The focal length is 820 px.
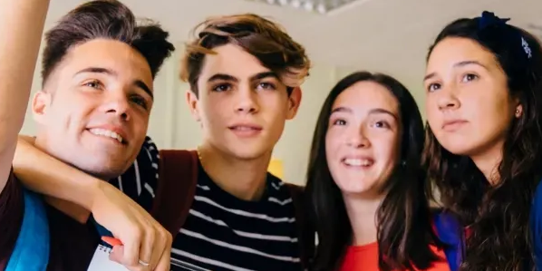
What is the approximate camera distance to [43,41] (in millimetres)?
1339

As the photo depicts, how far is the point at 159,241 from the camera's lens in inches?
44.1

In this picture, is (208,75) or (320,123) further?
(320,123)

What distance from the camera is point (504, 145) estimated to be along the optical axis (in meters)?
1.58

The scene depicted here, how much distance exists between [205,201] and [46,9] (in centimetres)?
64

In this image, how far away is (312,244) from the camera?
175 cm

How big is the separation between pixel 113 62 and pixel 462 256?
83 centimetres

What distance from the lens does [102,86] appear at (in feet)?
4.12

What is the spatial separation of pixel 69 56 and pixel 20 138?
0.49 ft

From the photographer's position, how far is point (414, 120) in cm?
182

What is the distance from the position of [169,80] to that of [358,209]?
4971 mm

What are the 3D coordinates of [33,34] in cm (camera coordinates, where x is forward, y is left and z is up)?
(89, 26, 11)

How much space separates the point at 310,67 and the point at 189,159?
317mm

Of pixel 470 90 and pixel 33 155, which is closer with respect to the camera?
pixel 33 155

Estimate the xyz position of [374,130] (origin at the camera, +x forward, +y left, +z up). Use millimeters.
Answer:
(1782, -226, 10)

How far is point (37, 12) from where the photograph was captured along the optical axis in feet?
2.92

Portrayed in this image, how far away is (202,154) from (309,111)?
5.73m

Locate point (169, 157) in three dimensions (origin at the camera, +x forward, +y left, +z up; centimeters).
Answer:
(150, 18, -4)

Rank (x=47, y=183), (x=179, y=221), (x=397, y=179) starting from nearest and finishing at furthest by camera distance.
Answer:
(x=47, y=183) → (x=179, y=221) → (x=397, y=179)

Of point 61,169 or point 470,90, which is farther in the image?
point 470,90

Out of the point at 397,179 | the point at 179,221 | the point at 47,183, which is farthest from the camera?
the point at 397,179

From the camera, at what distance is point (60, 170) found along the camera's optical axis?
1.16m

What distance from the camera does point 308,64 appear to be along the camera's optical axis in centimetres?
162
